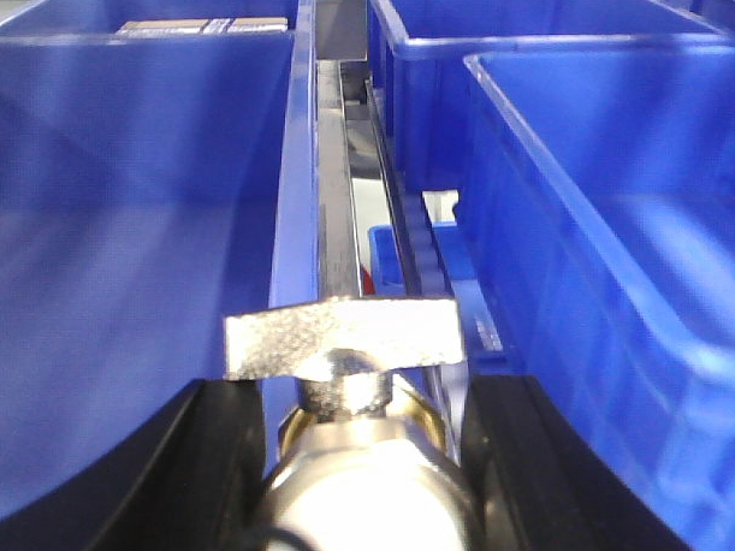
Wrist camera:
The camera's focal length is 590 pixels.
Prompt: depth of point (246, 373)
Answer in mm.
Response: 109 millimeters

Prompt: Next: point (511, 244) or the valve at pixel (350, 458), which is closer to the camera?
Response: the valve at pixel (350, 458)

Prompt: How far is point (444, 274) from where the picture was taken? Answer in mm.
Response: 530 millimeters

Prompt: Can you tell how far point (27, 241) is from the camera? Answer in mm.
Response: 569 millimeters

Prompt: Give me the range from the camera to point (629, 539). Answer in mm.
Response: 71 millimeters

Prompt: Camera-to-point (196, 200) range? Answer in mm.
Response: 625 millimeters

